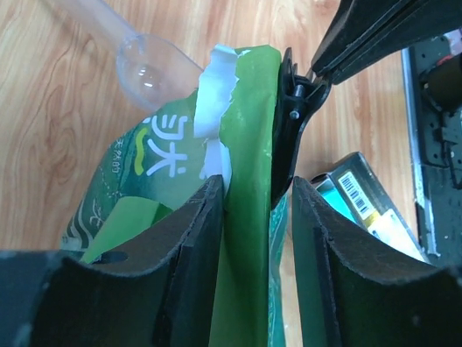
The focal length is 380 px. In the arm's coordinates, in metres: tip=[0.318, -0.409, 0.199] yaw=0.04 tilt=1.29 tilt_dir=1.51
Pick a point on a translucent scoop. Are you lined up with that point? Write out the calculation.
Translucent scoop: at (157, 71)
Spot straight below the gripper: (256, 184)
Offset right in the image ≈ -0.035 m
Offset up in the image ≈ 0.139 m
Image right, in the arm's axes = (cos(yaw), sin(yaw)) = (cos(0.04), sin(0.04)) = (0.999, 0.040)
Image up, in the arm's axes = (-sin(yaw), cos(yaw)) = (-0.040, 0.999)
Move = offset right × image right + offset up × image up = -0.035 × (0.999, 0.040) + 0.139 × (-0.040, 0.999) = (-0.041, 0.137) m
New position = tip + move = (0.318, -0.409) + (-0.041, 0.137) = (0.277, -0.272) m
Distance to move = √((-0.041)² + 0.137²) = 0.143 m
Lined up (within 0.02 m)? 0.143 ≥ 0.02, so no
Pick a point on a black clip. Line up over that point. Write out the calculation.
Black clip: at (301, 93)
Spot straight below the gripper: (256, 184)
Offset right in the image ≈ 0.016 m
Offset up in the image ≈ 0.039 m
Image right, in the arm's axes = (cos(yaw), sin(yaw)) = (cos(0.04), sin(0.04)) = (0.999, 0.040)
Image up, in the arm's axes = (-sin(yaw), cos(yaw)) = (-0.040, 0.999)
Move = offset right × image right + offset up × image up = 0.016 × (0.999, 0.040) + 0.039 × (-0.040, 0.999) = (0.014, 0.040) m
New position = tip + move = (0.318, -0.409) + (0.014, 0.040) = (0.332, -0.369) m
Distance to move = √(0.014² + 0.040²) = 0.042 m
Lined up before moving (within 0.02 m)? 0.042 ≥ 0.02, so no
